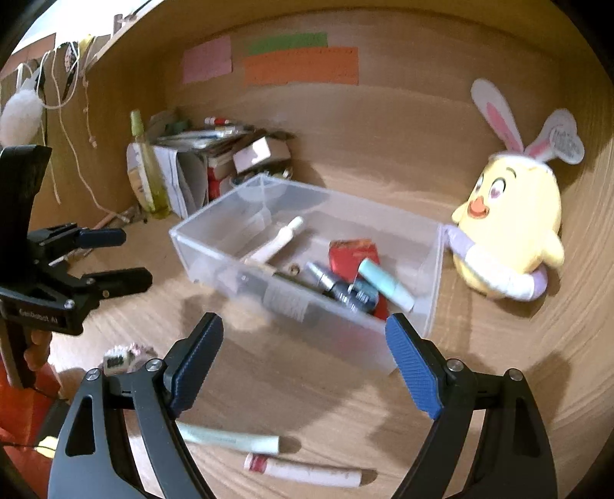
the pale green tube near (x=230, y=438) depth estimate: 13 centimeters.
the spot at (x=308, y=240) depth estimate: 33 centimeters.
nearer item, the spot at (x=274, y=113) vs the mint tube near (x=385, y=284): The mint tube near (x=385, y=284).
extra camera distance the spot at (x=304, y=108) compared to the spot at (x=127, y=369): 18 centimeters.
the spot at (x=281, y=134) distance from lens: 36 centimeters.
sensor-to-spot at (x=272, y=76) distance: 32 centimeters.
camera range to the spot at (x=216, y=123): 40 centimeters.
